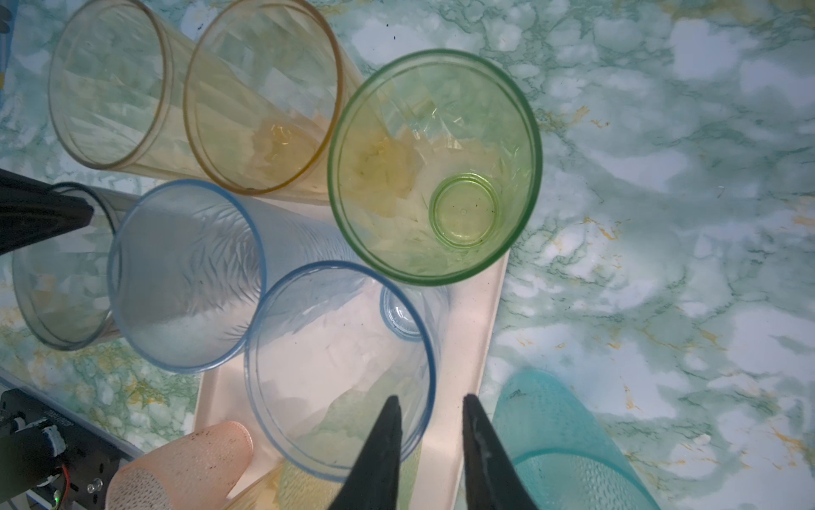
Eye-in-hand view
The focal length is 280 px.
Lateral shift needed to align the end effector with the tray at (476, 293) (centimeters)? 4.4 cm to the right.
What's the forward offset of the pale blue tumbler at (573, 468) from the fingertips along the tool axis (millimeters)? 8 mm.
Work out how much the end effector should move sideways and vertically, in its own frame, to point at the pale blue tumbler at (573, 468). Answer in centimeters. 6.4 cm to the right / 4.6 cm down.
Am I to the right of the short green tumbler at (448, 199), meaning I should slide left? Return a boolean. False
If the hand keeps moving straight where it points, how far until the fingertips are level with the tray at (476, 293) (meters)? 0.140 m.
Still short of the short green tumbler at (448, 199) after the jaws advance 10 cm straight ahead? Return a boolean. True
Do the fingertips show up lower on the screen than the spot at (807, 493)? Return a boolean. False.
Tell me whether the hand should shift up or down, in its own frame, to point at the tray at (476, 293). Down.
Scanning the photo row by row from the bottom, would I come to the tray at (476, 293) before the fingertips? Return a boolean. False.
